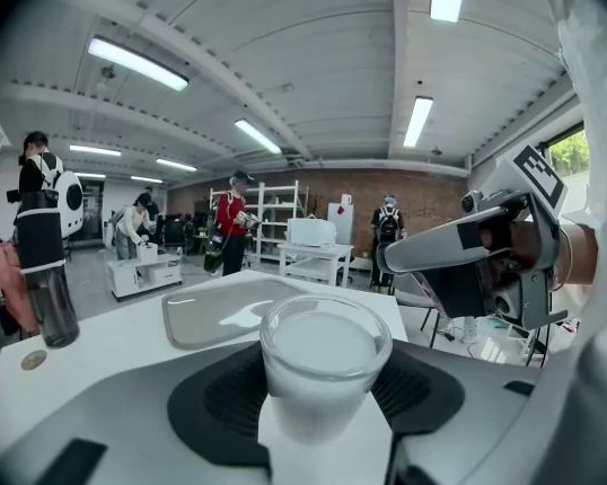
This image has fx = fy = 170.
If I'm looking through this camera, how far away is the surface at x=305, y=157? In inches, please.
159.2
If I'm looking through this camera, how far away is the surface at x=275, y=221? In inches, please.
181.9
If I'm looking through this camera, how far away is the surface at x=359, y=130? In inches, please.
113.0
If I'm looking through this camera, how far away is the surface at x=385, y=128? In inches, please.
103.1
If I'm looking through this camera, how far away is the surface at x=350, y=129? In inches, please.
113.9
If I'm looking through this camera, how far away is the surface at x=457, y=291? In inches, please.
4.8
